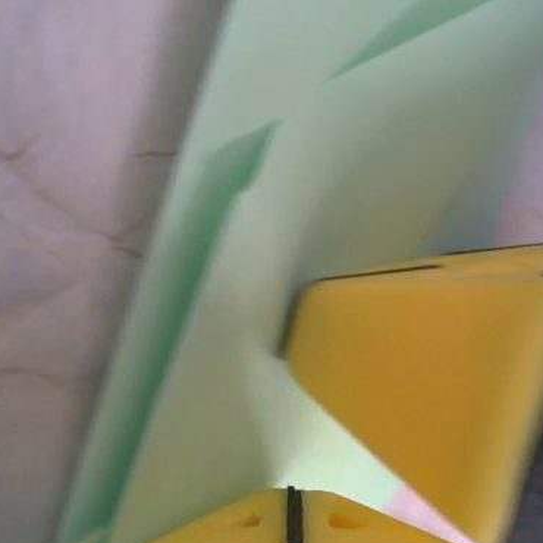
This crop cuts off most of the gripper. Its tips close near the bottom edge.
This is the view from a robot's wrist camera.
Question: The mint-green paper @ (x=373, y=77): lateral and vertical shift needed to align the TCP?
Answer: right 0.5 inches, up 2.6 inches

